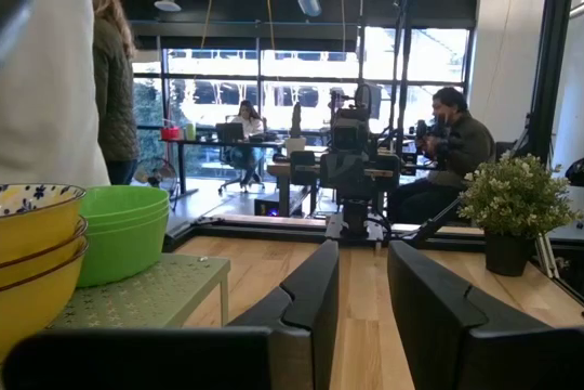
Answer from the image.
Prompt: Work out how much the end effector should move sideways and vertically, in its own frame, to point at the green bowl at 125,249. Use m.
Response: left: 0.179 and down: 0.080

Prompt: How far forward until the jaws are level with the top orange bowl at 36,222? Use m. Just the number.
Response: 0.054

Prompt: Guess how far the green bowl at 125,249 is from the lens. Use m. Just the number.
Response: 0.282

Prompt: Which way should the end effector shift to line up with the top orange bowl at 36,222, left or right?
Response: left

